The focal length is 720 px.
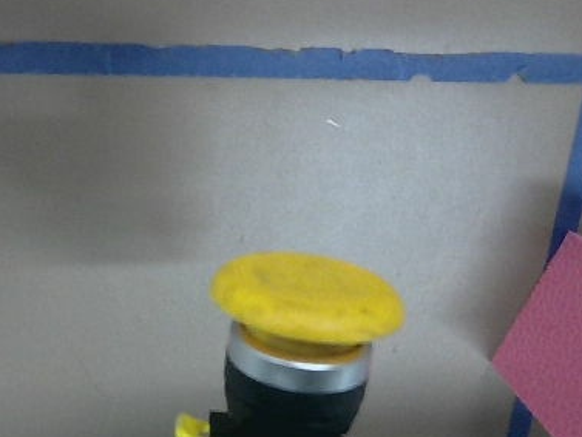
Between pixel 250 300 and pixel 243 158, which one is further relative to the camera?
pixel 243 158

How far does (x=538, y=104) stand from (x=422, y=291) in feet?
0.247

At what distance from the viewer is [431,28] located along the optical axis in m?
0.232

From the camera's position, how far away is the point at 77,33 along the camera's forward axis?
211 mm

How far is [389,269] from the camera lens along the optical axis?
0.262 metres

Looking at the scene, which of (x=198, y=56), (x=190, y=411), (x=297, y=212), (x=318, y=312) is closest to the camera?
(x=318, y=312)

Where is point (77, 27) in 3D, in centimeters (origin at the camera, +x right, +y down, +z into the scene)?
(-6.3, -5.7, 21.0)

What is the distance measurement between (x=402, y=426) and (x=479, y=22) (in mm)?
156

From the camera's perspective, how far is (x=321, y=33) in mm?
226

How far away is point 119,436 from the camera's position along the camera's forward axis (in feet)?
0.873

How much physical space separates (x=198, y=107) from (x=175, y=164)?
0.020 meters

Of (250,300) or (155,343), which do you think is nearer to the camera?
(250,300)

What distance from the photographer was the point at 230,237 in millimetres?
245

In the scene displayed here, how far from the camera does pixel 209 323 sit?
256 mm

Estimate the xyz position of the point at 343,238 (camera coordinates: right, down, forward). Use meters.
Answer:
(0.018, 0.007, 0.253)

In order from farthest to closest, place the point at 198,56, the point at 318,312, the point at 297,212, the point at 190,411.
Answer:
the point at 190,411 → the point at 297,212 → the point at 198,56 → the point at 318,312

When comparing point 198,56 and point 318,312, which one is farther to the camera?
point 198,56

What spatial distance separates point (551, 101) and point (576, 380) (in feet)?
0.303

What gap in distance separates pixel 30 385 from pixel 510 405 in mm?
188

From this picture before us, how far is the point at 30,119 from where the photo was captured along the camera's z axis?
0.712 feet

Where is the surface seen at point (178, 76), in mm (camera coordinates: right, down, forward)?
(-35, -44, 221)

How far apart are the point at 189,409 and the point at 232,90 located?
0.122 metres

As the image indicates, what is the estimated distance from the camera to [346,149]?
24.1 cm
